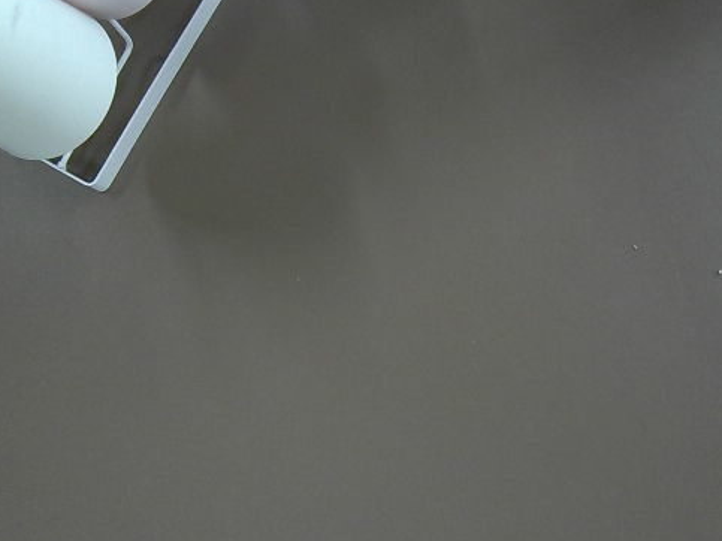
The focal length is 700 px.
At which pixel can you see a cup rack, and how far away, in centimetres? x=172, y=51, 40.1cm
